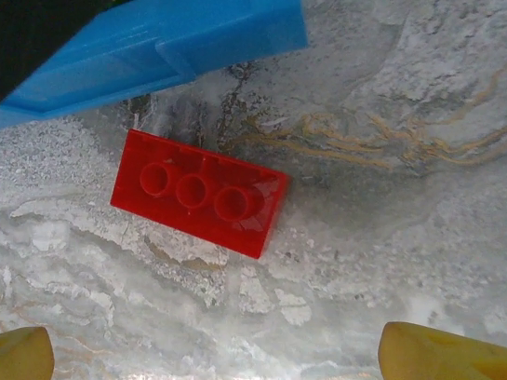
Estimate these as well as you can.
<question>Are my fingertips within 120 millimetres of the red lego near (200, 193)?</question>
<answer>Yes</answer>
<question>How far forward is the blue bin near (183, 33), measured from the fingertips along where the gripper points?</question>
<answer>Something like 43 millimetres.</answer>
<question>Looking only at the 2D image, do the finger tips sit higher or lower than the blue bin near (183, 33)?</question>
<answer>The finger tips are lower in the 2D image.</answer>
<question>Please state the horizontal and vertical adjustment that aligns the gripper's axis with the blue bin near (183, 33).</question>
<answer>It's 9 millimetres left and 72 millimetres up in the gripper's frame.</answer>
